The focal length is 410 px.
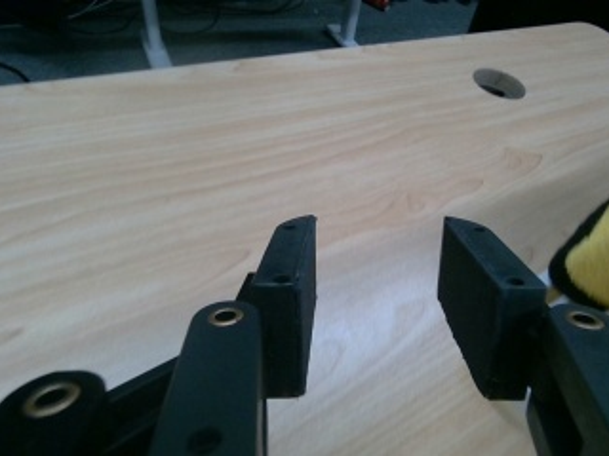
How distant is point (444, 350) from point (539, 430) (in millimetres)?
128

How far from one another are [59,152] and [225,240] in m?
0.11

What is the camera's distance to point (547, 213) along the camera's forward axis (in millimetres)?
255

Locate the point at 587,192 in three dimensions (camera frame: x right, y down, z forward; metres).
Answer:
(0.198, -0.025, 0.273)

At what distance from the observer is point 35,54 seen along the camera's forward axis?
1.37 meters

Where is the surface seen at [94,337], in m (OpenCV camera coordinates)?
(-0.086, 0.045, 0.178)

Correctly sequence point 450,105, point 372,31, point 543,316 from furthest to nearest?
point 372,31, point 450,105, point 543,316

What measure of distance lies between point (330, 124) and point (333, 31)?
5.146 ft

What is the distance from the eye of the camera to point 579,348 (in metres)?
0.06

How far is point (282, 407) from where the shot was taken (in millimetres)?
165

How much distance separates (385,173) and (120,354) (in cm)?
17.6

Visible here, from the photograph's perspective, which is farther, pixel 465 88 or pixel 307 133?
pixel 465 88

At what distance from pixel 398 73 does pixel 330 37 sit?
1501 mm

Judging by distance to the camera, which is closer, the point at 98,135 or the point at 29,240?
the point at 29,240

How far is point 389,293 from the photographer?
0.672ft

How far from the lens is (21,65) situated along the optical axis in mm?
1318

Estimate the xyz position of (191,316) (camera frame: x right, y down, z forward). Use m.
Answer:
(-0.050, 0.039, 0.187)

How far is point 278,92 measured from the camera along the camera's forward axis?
1.003 ft

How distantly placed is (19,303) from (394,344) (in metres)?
0.16

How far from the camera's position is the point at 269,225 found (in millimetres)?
225

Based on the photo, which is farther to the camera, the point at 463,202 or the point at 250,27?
the point at 250,27

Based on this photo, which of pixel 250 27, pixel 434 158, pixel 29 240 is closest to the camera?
pixel 29 240

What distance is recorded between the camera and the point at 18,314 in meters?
0.18
